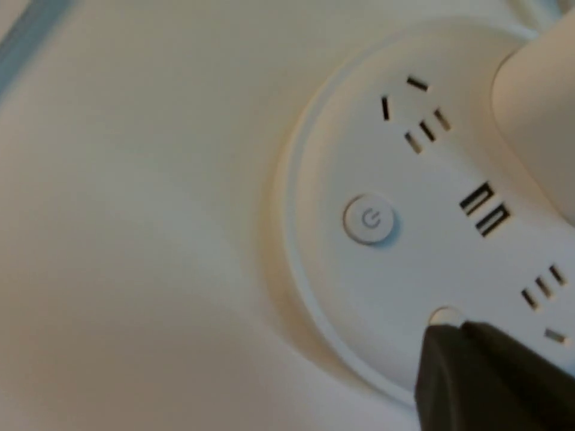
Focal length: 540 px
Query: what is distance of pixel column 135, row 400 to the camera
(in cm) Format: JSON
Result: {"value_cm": 18.5}
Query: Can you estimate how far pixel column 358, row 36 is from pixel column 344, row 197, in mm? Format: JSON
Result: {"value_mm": 75}
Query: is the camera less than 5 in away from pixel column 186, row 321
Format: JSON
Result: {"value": false}
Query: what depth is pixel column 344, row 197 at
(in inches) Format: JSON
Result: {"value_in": 6.9}
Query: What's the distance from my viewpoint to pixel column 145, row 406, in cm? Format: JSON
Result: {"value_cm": 18.6}
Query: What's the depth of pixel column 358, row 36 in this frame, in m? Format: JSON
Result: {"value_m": 0.213}
